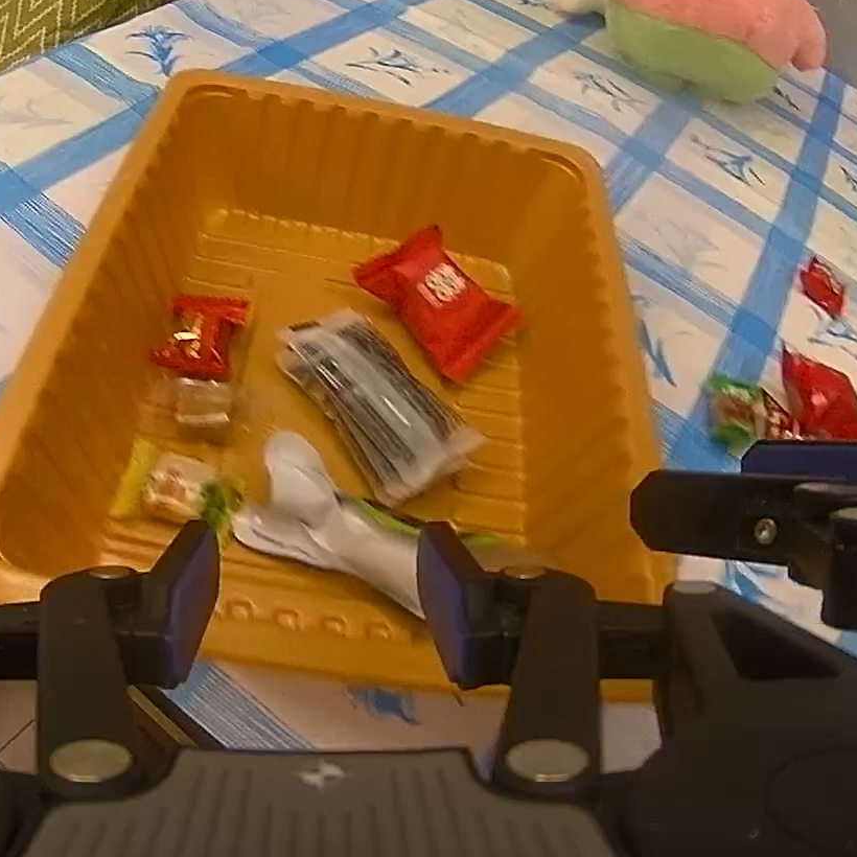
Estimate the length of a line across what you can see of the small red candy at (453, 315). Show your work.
True size ≈ 6.2 cm
Edge pixels: (391, 251), (488, 351)
Size in pixels = √((488 − 391)² + (351 − 251)²) = 139 px
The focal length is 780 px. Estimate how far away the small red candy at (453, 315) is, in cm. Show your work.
Distance = focal length × true size ÷ size in pixels = 780 × 6.2 ÷ 139 = 34.8 cm
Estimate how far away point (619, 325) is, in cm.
28.5
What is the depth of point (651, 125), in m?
0.519
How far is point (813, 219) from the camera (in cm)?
47.9
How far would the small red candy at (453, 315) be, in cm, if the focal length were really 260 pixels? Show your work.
Distance = focal length × true size ÷ size in pixels = 260 × 6.2 ÷ 139 = 11.6 cm
